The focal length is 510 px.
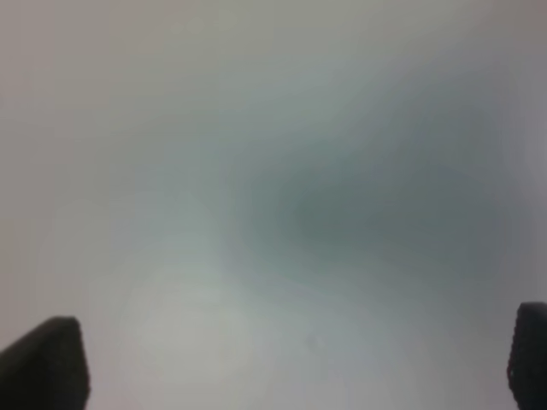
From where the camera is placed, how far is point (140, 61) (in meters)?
0.312

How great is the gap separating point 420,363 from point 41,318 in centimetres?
22.9

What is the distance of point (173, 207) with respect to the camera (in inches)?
12.26

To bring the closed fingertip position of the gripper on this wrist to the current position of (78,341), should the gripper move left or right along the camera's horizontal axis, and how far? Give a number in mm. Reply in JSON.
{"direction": "left", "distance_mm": 48}

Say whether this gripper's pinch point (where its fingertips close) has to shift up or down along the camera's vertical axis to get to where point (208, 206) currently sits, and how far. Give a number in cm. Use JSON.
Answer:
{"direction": "up", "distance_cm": 3.2}

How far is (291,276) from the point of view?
1.008 ft

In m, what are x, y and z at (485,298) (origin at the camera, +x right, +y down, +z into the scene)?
(0.123, 0.052, 0.300)

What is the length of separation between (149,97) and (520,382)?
0.846 feet

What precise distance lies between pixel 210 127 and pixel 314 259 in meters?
0.100

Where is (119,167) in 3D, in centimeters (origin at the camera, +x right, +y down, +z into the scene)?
(-9.2, -2.4, 31.3)

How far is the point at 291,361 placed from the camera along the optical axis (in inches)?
12.11

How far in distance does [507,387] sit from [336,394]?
0.098m

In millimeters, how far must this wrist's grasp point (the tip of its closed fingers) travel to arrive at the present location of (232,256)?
192

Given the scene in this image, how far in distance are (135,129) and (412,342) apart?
207 millimetres

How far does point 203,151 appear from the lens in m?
0.310

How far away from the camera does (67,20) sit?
1.030 feet

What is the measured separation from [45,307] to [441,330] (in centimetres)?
23.7

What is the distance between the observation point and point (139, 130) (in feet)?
1.025

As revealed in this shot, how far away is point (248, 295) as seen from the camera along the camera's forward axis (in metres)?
0.309

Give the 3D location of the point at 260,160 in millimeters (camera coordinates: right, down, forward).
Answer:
(-7, -29, 308)

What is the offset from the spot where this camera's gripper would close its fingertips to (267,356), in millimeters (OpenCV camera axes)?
(-7, 58, 189)

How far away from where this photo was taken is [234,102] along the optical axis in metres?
0.309
